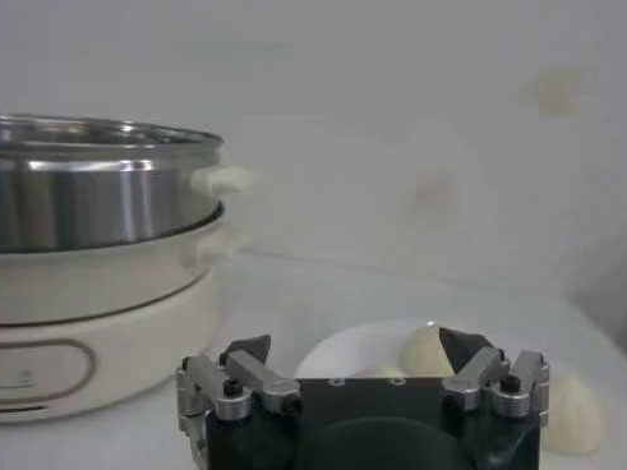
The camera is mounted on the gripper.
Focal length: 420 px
(1) Say whether the spot at pixel [508, 416] sits closer to the lens than the spot at pixel [273, 212] does. Yes or no?
Solution: Yes
(2) How much distance lies between the spot at pixel [508, 92] and the spot at pixel [508, 416], point to point?
Solution: The vector from the spot at pixel [508, 92] to the spot at pixel [508, 416] has a length of 0.580 m.
(3) i need the depth for the spot at pixel [465, 224]
Solution: The picture puts the spot at pixel [465, 224] at a depth of 0.666 m.
(4) checking depth order, the spot at pixel [508, 92] or the spot at pixel [401, 263] nearer the camera?
Solution: Of the spot at pixel [508, 92] and the spot at pixel [401, 263], the one in front from the camera's view is the spot at pixel [508, 92].
(5) Tell me how far into the scene the spot at pixel [148, 317] sits, measured from the camera.
Solution: The spot at pixel [148, 317] has a depth from the camera of 0.345 m.
(6) Camera distance of the spot at pixel [206, 53]?
Solution: Seen from the camera, the spot at pixel [206, 53] lies at a depth of 0.672 m.
